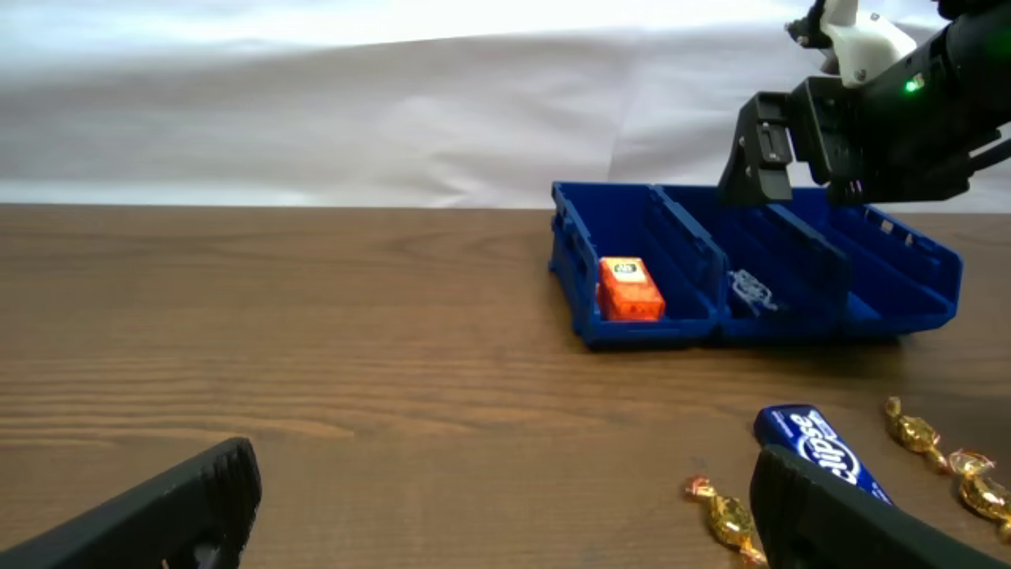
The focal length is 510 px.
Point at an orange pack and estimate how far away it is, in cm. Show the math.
Position in the image: (629, 299)
Edge pixels: (599, 289), (656, 289)
Apparent span = 656 - 599 = 57 px
Physical span: about 4.4 cm
Depth = focal length * physical span / apparent span = 510 * 4.4 / 57 = 39.4 cm
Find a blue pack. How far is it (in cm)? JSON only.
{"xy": [792, 425], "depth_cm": 31.2}
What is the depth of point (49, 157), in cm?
55.6
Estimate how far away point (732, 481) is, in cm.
30.5
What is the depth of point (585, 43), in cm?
53.0
